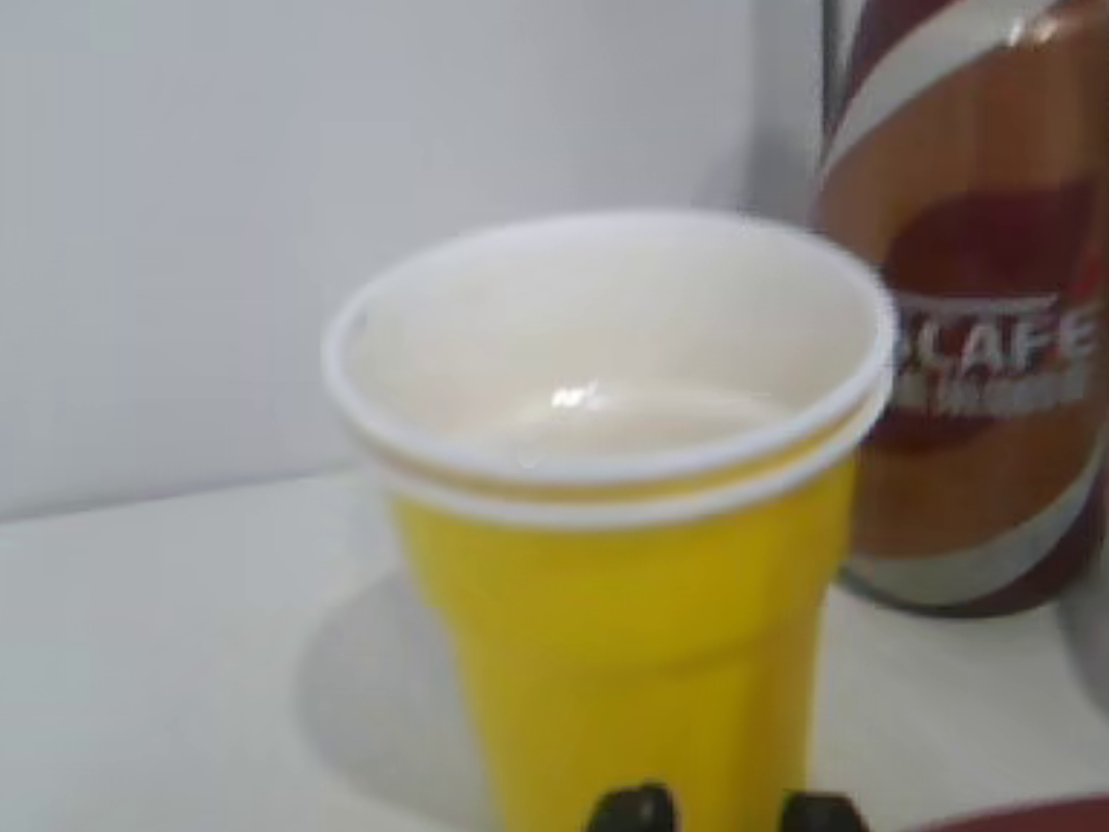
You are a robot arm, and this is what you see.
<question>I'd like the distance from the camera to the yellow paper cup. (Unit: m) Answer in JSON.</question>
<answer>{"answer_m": 0.156}</answer>
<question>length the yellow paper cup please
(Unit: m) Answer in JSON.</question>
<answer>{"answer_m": 0.093}</answer>
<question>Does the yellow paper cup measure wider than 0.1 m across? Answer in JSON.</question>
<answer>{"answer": false}</answer>
